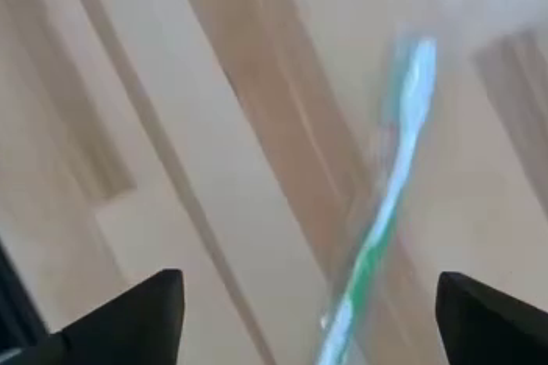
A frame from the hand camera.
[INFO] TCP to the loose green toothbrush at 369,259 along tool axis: 9.7 cm.
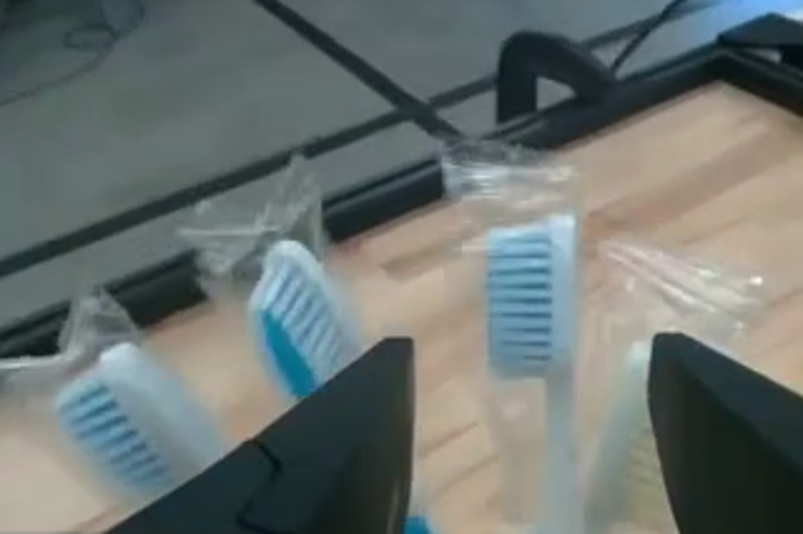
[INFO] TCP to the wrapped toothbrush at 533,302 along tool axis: 3.5 cm.
